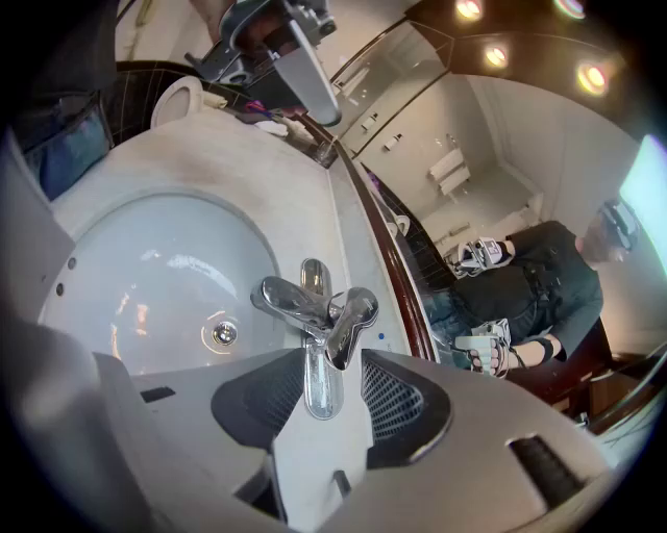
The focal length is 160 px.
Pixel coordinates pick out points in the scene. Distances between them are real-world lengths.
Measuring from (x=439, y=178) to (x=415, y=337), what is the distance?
1702 mm

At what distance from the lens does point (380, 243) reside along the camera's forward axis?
317 millimetres

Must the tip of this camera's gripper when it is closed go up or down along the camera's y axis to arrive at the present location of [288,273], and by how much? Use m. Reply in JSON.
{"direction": "up", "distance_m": 0.045}

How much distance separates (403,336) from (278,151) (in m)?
0.699

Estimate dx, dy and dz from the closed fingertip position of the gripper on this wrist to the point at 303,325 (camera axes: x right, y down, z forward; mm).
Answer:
(-28, 9, 60)

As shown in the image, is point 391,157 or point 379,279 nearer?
point 379,279

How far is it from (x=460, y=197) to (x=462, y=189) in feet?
0.296

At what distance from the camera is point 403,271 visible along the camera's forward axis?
26.4 cm

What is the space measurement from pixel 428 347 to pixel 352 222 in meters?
0.342

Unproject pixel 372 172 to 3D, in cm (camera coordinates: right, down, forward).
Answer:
(34.0, -88.1, 127.9)

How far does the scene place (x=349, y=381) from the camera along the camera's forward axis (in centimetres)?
22.9

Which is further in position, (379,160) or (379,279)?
(379,160)

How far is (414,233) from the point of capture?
176.3 cm

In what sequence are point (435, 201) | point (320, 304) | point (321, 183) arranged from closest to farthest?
point (320, 304) → point (321, 183) → point (435, 201)

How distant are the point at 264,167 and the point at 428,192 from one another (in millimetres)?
1654

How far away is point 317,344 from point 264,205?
0.979ft

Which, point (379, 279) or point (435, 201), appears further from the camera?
point (435, 201)

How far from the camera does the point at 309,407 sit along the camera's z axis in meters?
0.169

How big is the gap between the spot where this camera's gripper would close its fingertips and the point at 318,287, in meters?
0.189

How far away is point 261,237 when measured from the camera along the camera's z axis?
0.279 metres

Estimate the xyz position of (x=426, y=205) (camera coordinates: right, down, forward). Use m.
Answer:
(1.035, -0.717, 1.561)

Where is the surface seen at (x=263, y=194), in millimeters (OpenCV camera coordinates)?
(-169, -176, 330)

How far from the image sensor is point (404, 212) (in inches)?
63.81

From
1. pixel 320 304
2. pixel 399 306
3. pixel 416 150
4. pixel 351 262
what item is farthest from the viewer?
pixel 416 150

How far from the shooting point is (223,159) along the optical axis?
295mm

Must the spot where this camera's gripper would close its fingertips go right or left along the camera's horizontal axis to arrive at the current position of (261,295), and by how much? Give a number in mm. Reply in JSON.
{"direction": "left", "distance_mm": 53}

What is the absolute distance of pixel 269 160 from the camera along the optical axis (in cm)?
42.4
